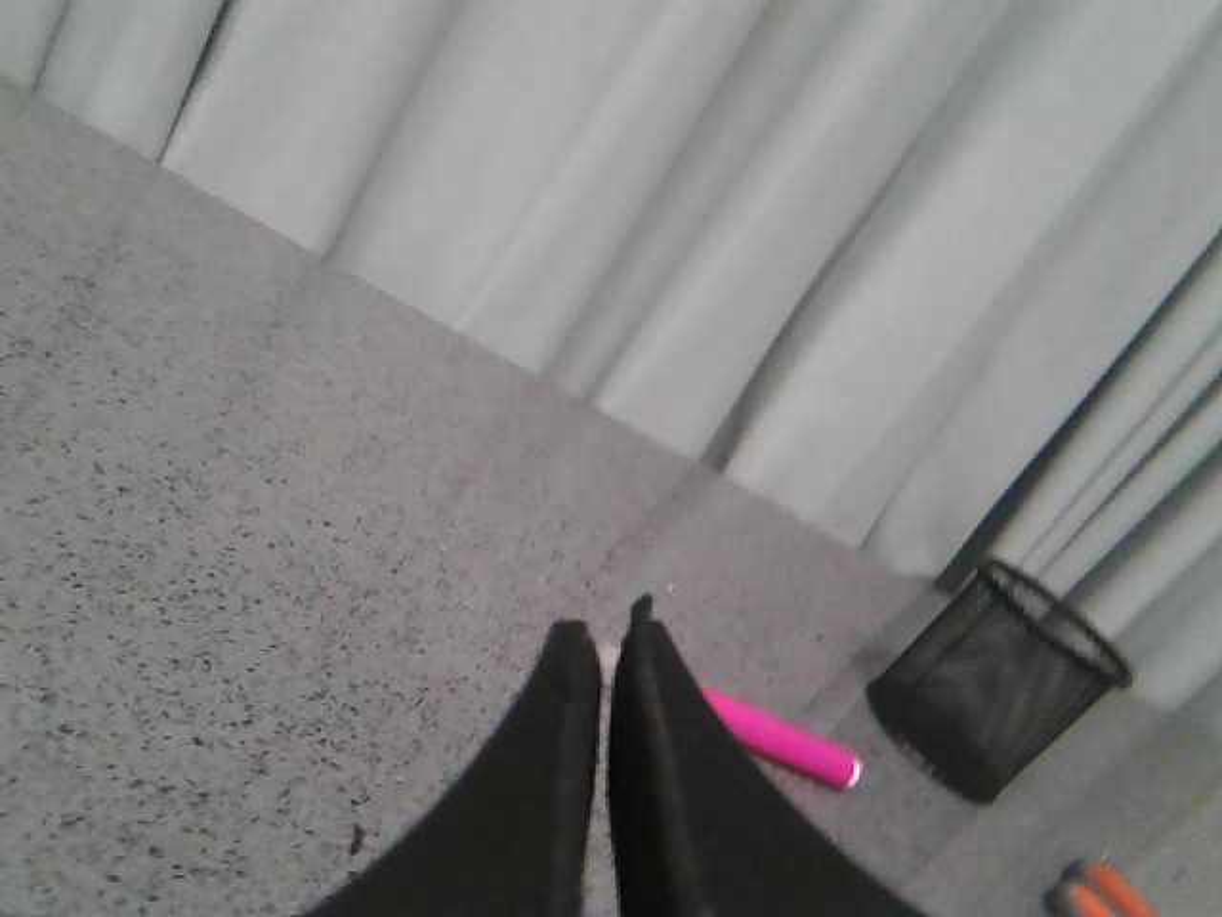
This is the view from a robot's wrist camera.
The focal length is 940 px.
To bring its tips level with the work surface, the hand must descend 141 millimetres.
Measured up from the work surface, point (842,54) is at 263 millimetres.
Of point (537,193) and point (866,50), point (866,50) is higher.
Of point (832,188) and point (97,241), point (832,188) is higher.
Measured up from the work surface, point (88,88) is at 16 millimetres.
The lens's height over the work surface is 205 millimetres.
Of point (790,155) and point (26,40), point (26,40) is lower.
